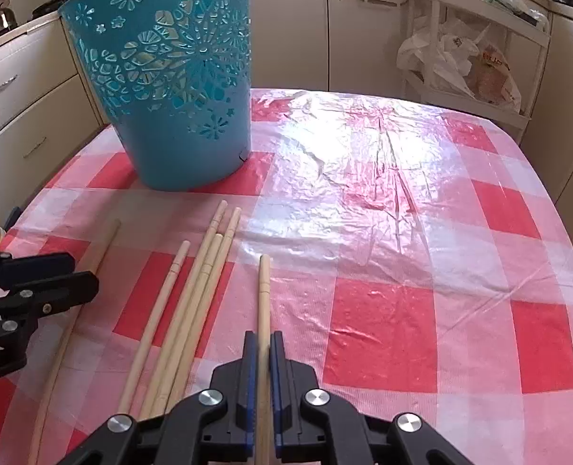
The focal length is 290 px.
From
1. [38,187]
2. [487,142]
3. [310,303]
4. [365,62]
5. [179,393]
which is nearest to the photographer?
[179,393]

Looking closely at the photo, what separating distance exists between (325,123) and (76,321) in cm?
26.0

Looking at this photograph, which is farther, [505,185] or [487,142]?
[487,142]

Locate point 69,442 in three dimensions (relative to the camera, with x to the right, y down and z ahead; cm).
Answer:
(-10.5, 9.9, 8.3)

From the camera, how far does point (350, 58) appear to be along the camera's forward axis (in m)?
0.832

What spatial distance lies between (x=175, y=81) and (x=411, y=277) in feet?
0.558

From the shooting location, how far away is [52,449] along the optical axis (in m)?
0.078

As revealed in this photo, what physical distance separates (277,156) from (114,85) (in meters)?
0.134

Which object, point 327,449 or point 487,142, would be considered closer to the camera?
point 327,449

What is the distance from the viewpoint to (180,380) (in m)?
0.113

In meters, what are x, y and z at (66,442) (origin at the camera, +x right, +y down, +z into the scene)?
(-0.108, 0.099, 0.083)

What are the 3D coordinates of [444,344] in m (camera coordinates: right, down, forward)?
(0.079, 0.052, 0.120)

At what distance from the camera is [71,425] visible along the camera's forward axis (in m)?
0.090

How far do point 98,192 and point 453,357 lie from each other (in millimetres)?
278

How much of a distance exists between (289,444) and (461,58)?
838 millimetres

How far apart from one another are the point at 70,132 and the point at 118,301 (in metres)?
1.387

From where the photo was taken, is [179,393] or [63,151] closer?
[179,393]

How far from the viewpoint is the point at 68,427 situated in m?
0.089

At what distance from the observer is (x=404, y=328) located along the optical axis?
12.8cm

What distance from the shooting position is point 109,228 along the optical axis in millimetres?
183

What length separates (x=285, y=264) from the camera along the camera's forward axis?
15.7 cm

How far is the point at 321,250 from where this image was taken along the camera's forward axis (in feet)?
0.533

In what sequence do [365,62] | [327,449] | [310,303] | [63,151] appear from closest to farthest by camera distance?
[327,449] → [310,303] → [365,62] → [63,151]
